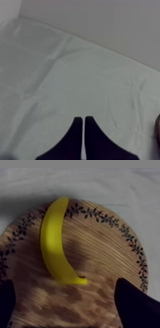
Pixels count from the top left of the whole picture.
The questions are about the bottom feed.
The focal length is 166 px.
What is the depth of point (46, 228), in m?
0.23
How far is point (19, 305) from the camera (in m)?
0.25
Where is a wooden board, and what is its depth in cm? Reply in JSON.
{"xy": [106, 257], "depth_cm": 29.5}
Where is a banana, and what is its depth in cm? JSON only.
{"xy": [53, 249], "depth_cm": 23.5}
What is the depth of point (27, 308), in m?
0.25
